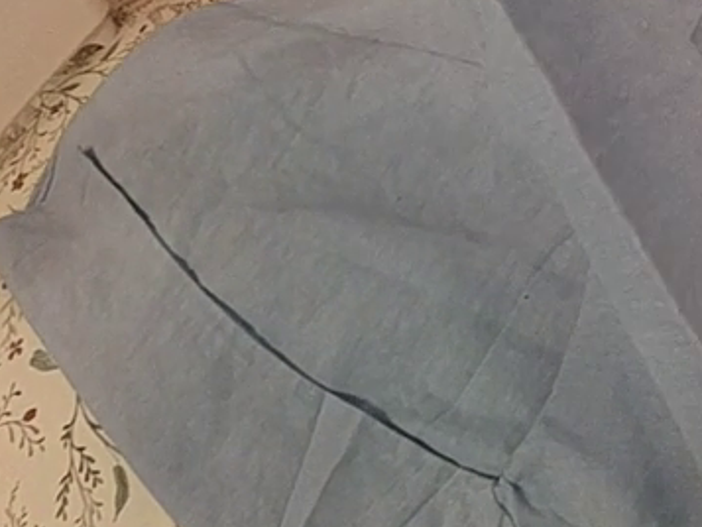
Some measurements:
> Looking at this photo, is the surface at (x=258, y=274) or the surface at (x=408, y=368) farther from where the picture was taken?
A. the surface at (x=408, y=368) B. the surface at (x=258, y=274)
B.
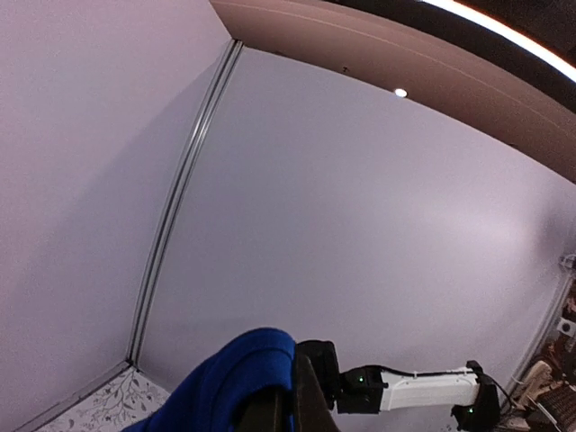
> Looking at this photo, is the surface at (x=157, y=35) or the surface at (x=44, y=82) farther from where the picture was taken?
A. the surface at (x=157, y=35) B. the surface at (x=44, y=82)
A.
